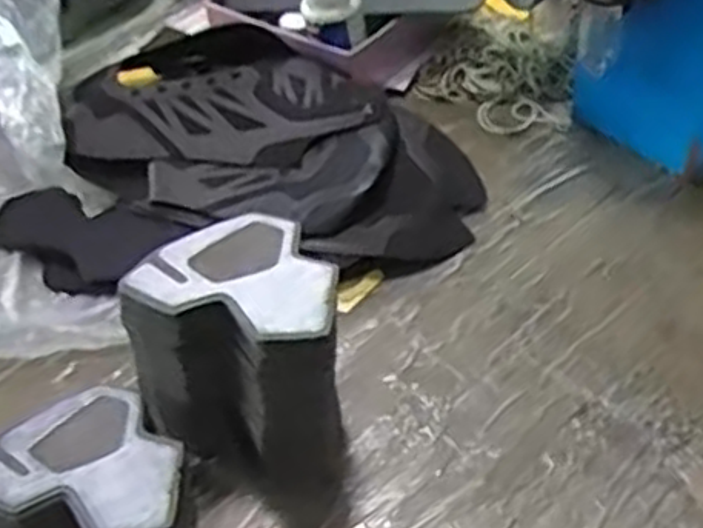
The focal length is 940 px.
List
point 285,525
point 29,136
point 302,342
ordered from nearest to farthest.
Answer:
point 302,342, point 285,525, point 29,136

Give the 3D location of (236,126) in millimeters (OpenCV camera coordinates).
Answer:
(-90, -108, 754)

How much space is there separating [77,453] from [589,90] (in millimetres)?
474

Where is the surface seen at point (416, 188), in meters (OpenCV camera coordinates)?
(0.051, -0.059, 0.736)

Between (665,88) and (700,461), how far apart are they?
28.9 cm

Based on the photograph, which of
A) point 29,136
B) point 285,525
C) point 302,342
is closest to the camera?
point 302,342

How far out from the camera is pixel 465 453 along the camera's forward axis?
59.9cm

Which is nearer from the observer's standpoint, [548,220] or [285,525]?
[285,525]

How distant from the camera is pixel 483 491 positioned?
577 mm

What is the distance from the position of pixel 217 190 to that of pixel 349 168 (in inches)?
3.98

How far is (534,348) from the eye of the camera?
654 mm

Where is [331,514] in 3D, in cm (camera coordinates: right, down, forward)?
(-1.2, 15.3, 57.4)

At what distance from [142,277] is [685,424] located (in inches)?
13.97

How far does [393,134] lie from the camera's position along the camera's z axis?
29.53 inches

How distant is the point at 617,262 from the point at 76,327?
15.68 inches

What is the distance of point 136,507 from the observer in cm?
51.8

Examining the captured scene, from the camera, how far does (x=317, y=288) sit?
0.527 meters

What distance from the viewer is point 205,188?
0.723 metres

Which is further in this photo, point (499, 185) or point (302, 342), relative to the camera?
point (499, 185)

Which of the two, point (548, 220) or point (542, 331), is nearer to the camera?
point (542, 331)

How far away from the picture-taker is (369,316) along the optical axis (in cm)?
68.2

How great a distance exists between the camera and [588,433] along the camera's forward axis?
603 mm

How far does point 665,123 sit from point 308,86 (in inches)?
11.39
